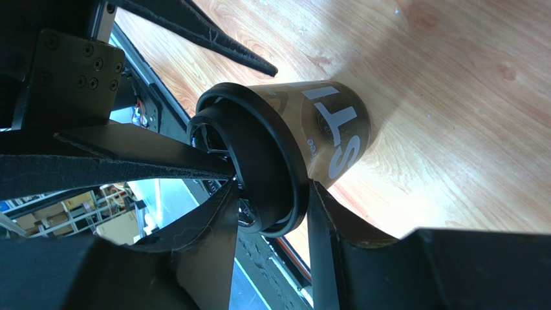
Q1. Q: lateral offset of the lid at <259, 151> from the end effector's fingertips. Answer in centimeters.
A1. left: 0.6 cm

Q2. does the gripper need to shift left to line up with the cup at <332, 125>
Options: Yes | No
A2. No

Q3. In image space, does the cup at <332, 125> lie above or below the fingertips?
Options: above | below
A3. above

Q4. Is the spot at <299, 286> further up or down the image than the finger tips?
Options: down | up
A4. down

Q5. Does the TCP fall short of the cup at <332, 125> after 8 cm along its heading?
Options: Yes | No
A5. No

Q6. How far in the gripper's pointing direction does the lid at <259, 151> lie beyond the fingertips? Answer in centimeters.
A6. 0.6 cm

